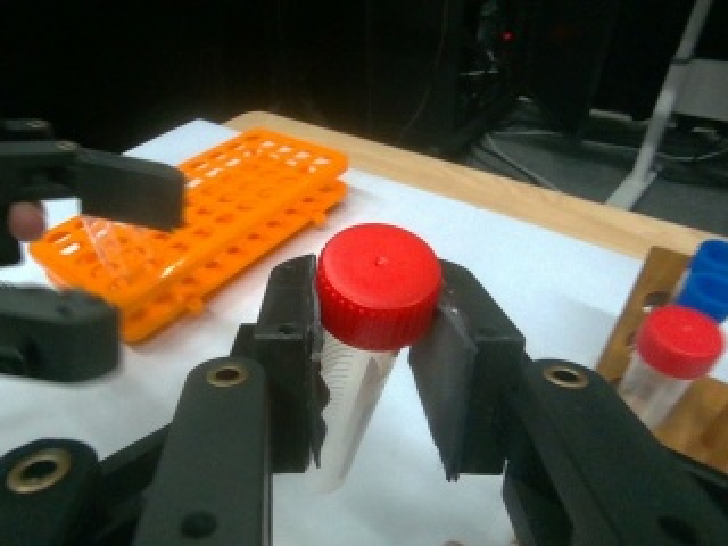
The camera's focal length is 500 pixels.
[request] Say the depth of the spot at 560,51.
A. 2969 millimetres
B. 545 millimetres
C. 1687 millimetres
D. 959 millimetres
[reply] C. 1687 millimetres
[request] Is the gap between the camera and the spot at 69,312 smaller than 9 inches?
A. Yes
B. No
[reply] A. Yes
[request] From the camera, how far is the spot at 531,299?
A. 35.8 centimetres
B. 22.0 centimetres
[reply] A. 35.8 centimetres
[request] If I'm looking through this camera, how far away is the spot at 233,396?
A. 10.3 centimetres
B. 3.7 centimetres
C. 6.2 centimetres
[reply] C. 6.2 centimetres
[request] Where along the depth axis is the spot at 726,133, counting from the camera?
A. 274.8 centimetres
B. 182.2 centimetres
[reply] B. 182.2 centimetres
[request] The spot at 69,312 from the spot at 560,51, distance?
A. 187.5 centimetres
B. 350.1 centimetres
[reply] A. 187.5 centimetres
